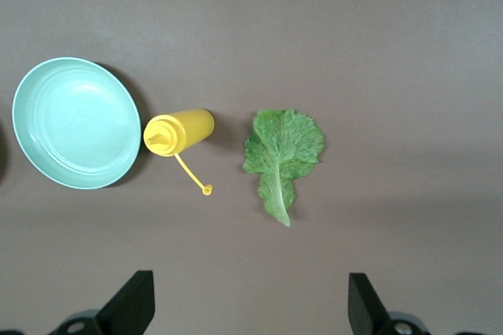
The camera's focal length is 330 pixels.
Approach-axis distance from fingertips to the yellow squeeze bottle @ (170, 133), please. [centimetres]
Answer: roughly 21 centimetres
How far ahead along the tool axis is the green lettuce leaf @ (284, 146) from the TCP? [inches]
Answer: roughly 13 inches
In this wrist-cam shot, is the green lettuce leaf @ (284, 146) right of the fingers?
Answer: yep
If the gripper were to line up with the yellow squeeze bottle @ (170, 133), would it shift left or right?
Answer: left
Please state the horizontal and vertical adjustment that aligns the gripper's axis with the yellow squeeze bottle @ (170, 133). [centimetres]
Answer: left by 10 centimetres, up by 7 centimetres
